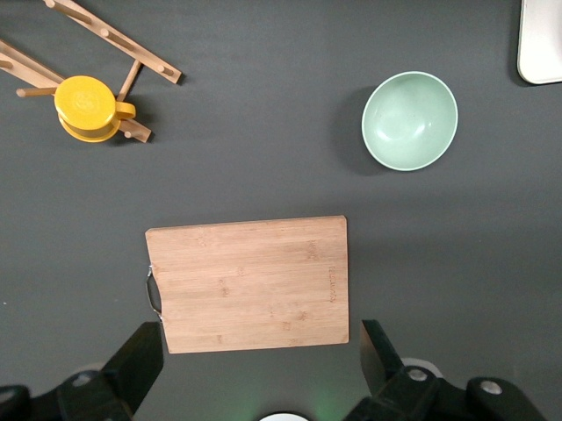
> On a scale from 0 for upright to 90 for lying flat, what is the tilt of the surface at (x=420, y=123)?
Around 71°.
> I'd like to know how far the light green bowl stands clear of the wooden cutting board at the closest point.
Around 0.104 meters.
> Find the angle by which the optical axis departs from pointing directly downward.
Around 15°.
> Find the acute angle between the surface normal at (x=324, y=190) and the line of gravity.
Around 0°.
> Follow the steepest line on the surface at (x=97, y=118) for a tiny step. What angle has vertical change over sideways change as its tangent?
Around 27°.
